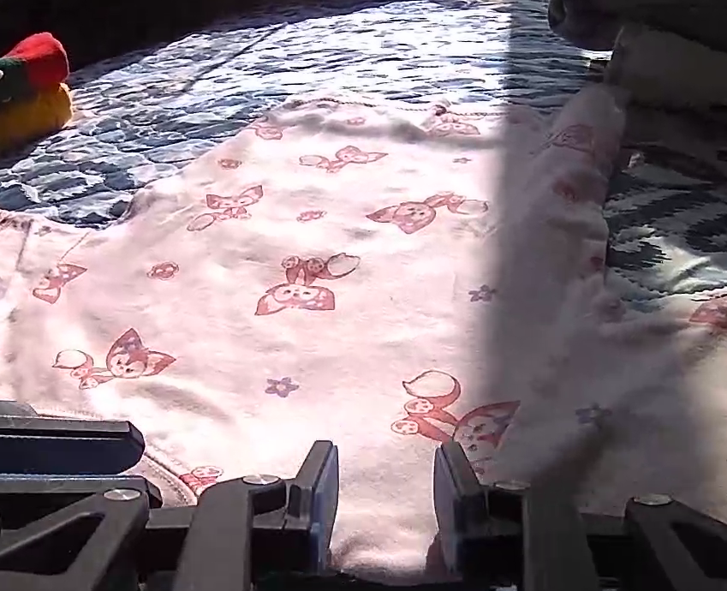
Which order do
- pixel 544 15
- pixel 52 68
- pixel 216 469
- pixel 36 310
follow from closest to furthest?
1. pixel 216 469
2. pixel 36 310
3. pixel 52 68
4. pixel 544 15

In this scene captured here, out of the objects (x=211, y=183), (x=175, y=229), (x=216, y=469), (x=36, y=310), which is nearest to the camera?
(x=216, y=469)

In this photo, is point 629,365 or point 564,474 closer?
point 564,474

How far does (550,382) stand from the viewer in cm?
20.0

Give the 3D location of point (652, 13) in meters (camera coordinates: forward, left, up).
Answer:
(0.405, -0.213, 0.211)

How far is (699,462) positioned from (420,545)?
85 millimetres

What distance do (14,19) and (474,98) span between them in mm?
1350

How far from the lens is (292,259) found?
0.972ft

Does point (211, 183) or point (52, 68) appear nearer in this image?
point (211, 183)

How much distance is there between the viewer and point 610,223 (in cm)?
28.7

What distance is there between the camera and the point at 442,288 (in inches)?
10.20

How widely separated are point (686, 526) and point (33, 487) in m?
0.13

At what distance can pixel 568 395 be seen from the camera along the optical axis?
194 mm

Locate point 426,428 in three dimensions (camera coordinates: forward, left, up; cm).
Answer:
(19.6, -2.0, -4.2)

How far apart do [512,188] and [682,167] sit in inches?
4.19

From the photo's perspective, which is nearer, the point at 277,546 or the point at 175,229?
the point at 277,546

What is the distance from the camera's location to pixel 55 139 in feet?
1.93

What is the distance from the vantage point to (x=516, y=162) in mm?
355

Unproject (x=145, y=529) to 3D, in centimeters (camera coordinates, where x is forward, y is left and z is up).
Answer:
(8.6, 3.3, -3.4)

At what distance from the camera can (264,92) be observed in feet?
1.86

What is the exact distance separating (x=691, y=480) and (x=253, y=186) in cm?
29.1

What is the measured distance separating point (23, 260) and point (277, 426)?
0.730 feet

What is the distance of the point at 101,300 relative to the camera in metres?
0.29
